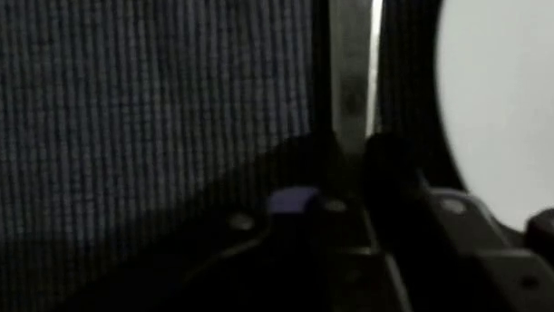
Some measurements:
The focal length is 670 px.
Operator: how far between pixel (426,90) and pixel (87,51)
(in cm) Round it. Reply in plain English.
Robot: My estimate is 9cm.
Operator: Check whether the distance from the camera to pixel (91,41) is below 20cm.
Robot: yes
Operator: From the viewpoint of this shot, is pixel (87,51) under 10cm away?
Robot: no
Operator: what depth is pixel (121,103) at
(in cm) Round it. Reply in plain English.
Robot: I'd estimate 17cm.
